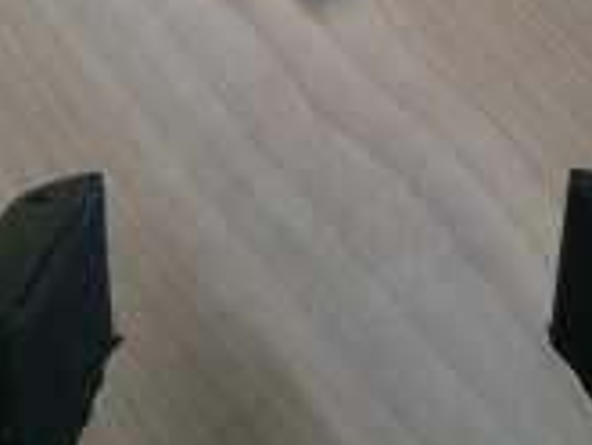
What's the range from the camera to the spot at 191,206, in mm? 148 millimeters
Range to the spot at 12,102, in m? 0.14 meters
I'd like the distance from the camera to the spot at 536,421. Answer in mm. 156 millimeters
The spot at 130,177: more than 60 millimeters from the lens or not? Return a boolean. true
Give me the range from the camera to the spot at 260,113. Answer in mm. 157 millimeters
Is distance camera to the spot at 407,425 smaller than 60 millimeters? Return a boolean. false
